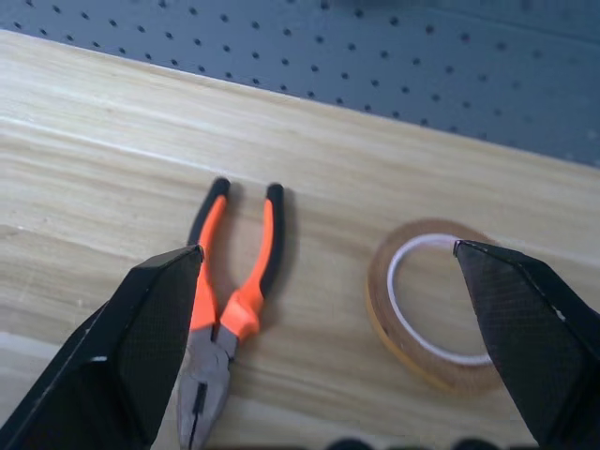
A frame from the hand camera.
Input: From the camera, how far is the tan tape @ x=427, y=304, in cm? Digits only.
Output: 22.4
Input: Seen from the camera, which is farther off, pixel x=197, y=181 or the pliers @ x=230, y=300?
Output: pixel x=197, y=181
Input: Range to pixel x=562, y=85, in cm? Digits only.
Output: 25.8
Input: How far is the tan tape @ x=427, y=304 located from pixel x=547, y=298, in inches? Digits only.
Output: 6.4
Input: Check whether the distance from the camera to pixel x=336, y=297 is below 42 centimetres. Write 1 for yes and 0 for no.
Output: 1
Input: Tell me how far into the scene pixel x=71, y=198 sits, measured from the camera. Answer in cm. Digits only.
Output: 23.8
